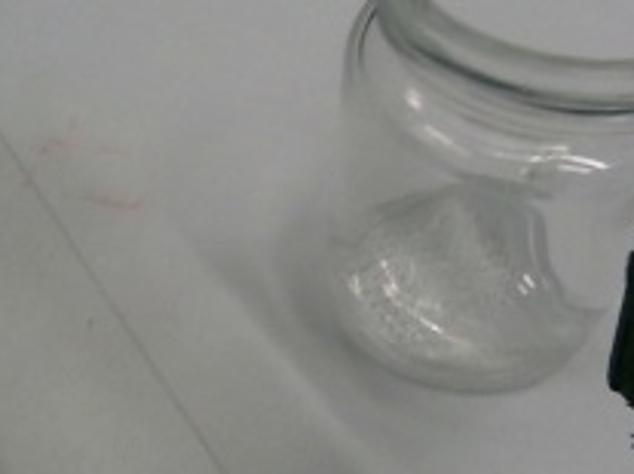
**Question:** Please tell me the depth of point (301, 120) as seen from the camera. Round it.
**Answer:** The depth is 24 centimeters.

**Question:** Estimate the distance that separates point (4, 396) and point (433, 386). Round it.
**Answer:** It's about 11 centimeters.

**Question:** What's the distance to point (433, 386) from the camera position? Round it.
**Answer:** About 18 centimeters.

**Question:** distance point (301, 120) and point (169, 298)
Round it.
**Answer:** roughly 9 centimeters

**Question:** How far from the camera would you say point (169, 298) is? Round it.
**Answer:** Roughly 19 centimeters from the viewpoint.

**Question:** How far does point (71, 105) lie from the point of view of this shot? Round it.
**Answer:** I'd say 24 centimeters.

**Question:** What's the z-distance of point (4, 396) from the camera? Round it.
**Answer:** It's about 17 centimeters away.

